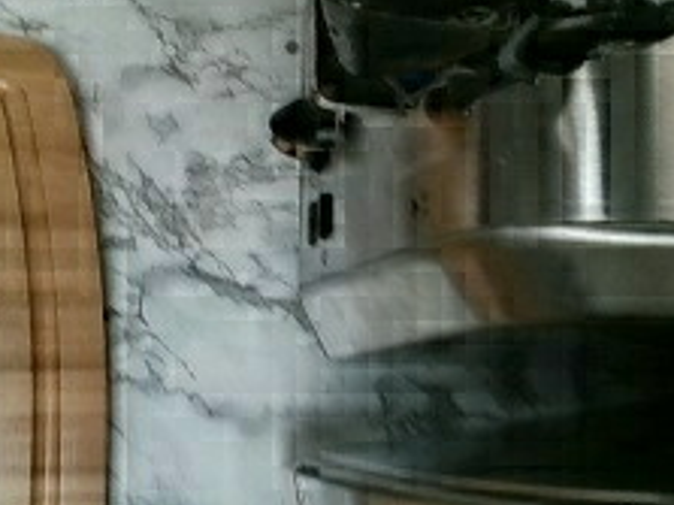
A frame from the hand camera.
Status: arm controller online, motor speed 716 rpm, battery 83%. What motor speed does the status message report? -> The reported motor speed is 716 rpm.
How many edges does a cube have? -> Twelve edges
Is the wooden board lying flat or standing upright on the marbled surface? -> The wooden board is lying flat on the marbled surface.
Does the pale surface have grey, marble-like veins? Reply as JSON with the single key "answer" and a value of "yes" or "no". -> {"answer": "yes"}
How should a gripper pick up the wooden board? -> Grip it firmly by an edge.
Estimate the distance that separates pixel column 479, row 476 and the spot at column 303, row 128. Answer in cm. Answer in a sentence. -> The vector from pixel column 479, row 476 to the spot at column 303, row 128 has a length of 13.5 cm.
